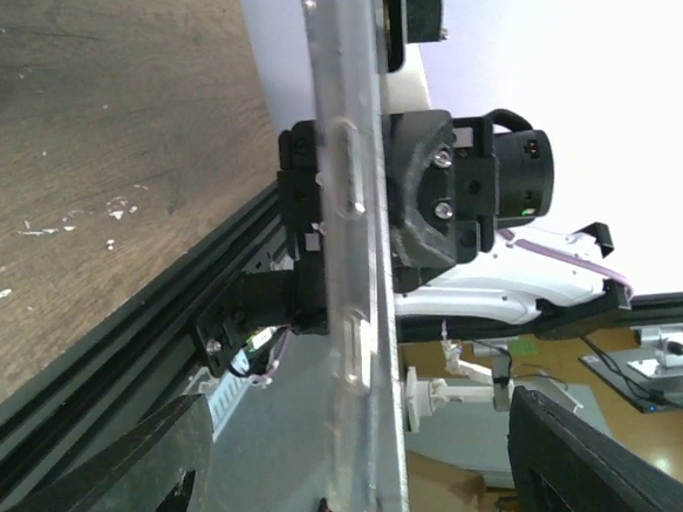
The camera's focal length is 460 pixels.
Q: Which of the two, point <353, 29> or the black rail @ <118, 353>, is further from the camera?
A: the black rail @ <118, 353>
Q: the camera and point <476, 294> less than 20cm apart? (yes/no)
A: no
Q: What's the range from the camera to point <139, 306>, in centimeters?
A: 38.3cm
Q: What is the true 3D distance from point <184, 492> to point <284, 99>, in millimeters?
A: 716mm
